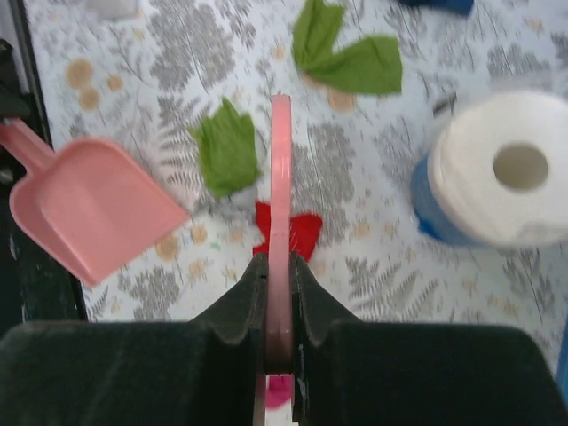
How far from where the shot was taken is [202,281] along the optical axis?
37.5 centimetres

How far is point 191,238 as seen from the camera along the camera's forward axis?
38.3 cm

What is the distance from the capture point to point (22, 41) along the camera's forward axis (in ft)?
1.510

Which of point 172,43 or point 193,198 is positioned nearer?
point 193,198

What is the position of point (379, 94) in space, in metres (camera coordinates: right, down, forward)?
(0.099, -0.128, 0.363)

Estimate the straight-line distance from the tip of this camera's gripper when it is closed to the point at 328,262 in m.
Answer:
0.211

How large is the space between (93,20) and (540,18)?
0.513 meters

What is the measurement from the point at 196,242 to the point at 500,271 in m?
0.305

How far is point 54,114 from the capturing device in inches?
17.15

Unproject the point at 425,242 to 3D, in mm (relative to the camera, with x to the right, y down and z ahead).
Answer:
(138, 25, 339)

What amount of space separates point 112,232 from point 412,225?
312 millimetres

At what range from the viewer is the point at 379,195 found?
1.156 ft

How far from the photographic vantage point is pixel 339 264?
351 mm

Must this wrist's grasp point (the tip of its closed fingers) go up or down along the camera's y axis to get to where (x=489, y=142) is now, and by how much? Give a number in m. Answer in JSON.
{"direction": "up", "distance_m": 0.071}

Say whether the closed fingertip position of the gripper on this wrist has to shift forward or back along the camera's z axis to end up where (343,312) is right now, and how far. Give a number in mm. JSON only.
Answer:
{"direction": "back", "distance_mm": 64}

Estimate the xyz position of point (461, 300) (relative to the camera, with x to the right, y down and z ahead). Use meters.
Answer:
(0.168, 0.079, 0.327)

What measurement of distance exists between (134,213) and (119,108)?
143 millimetres

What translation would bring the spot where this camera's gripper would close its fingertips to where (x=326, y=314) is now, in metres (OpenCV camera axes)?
(0.011, 0.004, -0.067)

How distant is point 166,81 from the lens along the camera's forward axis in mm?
412

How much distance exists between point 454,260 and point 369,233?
0.084 meters

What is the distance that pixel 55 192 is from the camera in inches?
14.01

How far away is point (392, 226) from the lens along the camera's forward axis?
34.6 cm

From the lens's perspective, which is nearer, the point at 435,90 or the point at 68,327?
the point at 68,327

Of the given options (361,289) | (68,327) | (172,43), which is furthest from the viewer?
(172,43)

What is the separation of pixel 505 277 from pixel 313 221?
0.187 metres

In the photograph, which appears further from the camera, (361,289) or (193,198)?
(193,198)

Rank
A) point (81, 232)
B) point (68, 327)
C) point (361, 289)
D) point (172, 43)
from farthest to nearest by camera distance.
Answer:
1. point (172, 43)
2. point (81, 232)
3. point (361, 289)
4. point (68, 327)
